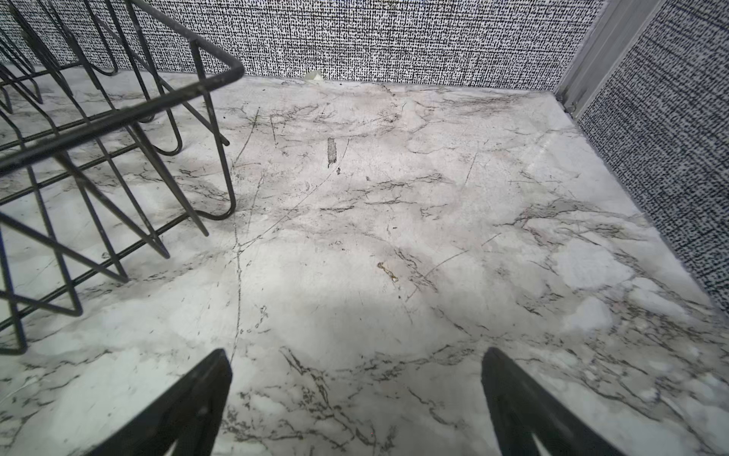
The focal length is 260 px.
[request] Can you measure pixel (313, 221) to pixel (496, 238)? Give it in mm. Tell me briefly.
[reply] Approximately 154 millimetres.
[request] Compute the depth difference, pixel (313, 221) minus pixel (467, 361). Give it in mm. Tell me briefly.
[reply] Estimated 61 millimetres.
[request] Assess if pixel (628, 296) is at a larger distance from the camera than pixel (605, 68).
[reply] nope
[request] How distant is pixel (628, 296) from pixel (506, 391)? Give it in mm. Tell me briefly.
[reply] Around 183 millimetres, point to point.
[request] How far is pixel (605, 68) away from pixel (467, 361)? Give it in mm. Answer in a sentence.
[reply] They're about 423 millimetres apart.
